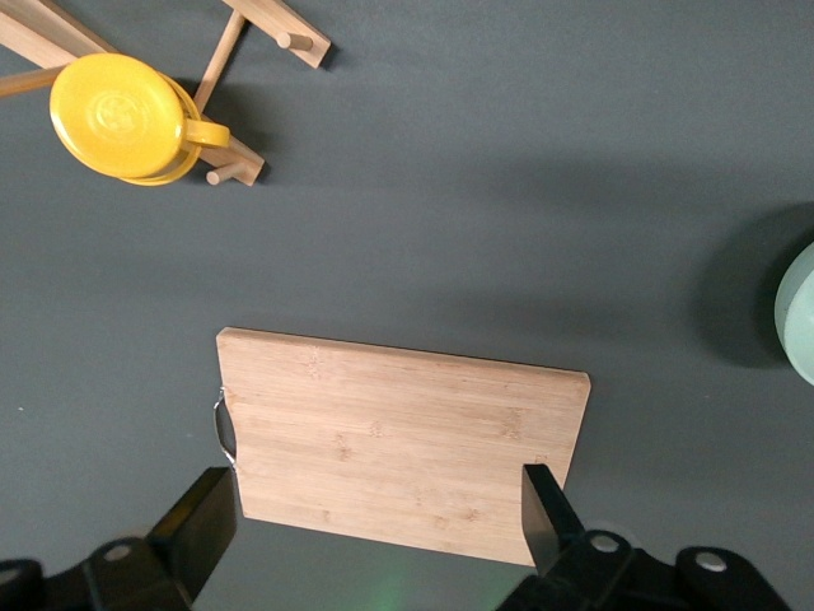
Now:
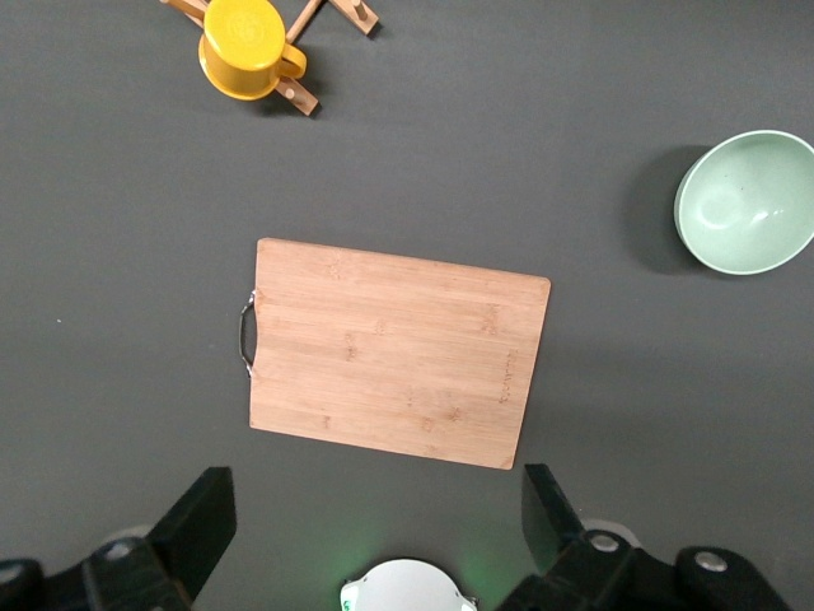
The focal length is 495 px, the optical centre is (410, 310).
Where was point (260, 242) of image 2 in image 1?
[219, 337]
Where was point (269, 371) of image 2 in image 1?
[254, 467]
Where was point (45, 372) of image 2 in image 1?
[21, 456]
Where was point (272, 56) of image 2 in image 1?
[167, 151]
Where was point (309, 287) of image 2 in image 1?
[286, 386]
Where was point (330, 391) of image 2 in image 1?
[325, 488]
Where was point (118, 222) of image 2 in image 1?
[54, 310]
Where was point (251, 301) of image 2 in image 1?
[221, 397]
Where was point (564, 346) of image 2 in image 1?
[607, 446]
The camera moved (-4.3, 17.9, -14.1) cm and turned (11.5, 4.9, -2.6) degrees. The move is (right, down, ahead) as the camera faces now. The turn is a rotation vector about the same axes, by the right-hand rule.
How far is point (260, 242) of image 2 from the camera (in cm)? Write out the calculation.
Match in image 1: (219, 337)
Lens distortion: small
With the camera's turn undone = (219, 337) rotated by (-11.5, -4.9, 2.6) degrees = (158, 432)
Shift in y = 432 − 242 = 190 px
Pixels from centre = 432 − 310 = 122 px
Depth = (focal length × move down − pixels from centre × move ahead) / shift = (495 × 17.9 − 122 × (-14.1)) / 190 = (8860.5 − (-1720.2)) / 190 = 10580.7 / 190 = 55.7 cm
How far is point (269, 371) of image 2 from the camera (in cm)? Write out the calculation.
Match in image 1: (254, 467)
Lens distortion: small
With the camera's turn undone = (254, 467) rotated by (-11.5, -4.9, 2.6) degrees = (179, 584)
Shift in y = 584 − 371 = 213 px
Pixels from centre = 584 − 310 = 274 px
Depth = (focal length × move down − pixels from centre × move ahead) / shift = (495 × 17.9 − 274 × (-14.1)) / 213 = (8860.5 − (-3863.4)) / 213 = 12723.9 / 213 = 59.7 cm
